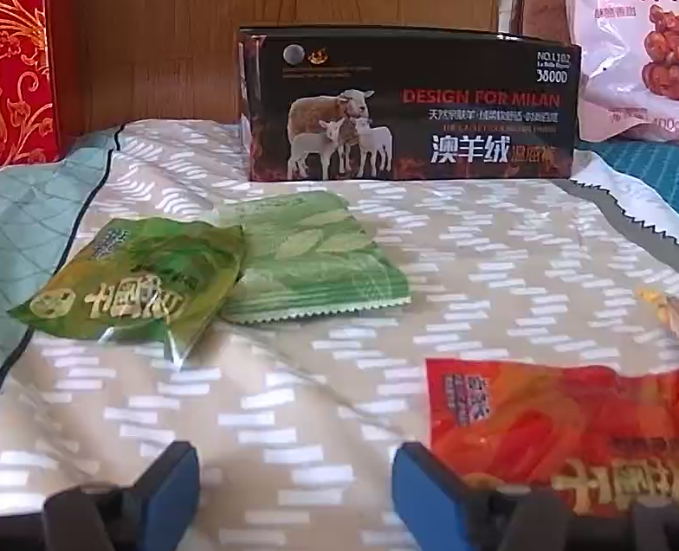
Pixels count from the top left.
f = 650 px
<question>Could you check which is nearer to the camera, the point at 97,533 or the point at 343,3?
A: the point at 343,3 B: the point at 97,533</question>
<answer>B: the point at 97,533</answer>
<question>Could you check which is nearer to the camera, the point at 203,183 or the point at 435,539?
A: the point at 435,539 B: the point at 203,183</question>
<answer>A: the point at 435,539</answer>
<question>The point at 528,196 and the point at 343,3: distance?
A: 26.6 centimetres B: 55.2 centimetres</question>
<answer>A: 26.6 centimetres</answer>
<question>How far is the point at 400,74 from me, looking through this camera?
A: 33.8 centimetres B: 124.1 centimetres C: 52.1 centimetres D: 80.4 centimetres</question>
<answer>A: 33.8 centimetres</answer>
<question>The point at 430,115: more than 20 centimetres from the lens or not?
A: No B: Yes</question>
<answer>B: Yes</answer>
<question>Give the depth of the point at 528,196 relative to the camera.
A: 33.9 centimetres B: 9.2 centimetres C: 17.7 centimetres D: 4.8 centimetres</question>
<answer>A: 33.9 centimetres</answer>
